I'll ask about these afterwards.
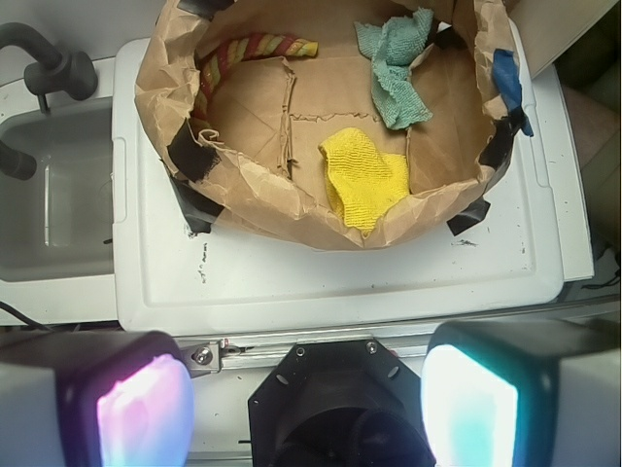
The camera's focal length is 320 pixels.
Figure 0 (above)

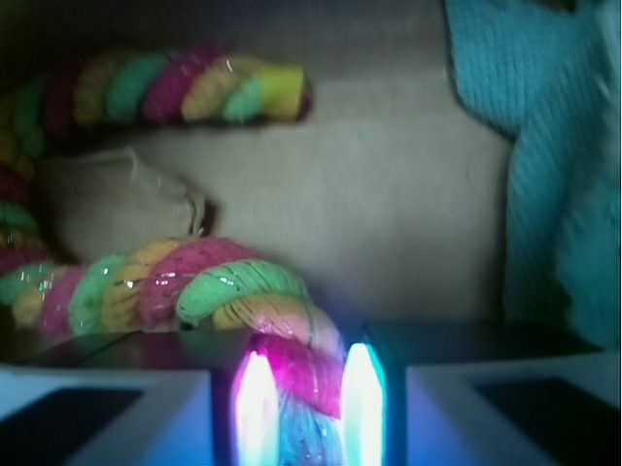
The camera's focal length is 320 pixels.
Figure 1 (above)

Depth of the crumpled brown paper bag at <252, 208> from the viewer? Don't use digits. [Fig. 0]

Eighteen centimetres

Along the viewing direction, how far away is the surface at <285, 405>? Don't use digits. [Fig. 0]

Twenty-four centimetres

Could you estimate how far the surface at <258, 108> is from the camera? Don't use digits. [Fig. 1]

Eight centimetres

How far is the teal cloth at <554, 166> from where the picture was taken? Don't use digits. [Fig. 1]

Six centimetres

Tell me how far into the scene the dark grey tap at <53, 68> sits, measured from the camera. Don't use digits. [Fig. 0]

Twenty-eight centimetres

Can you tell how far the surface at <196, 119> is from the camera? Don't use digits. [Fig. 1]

Eight centimetres

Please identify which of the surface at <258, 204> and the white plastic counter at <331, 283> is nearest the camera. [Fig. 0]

The surface at <258, 204>

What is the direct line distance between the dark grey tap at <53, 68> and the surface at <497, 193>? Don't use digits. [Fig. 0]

Forty-three centimetres

